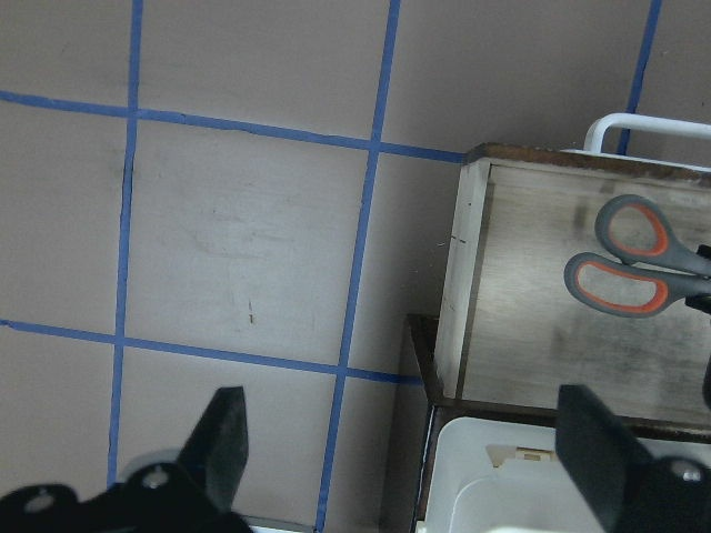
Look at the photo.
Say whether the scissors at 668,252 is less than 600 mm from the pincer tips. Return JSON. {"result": true}
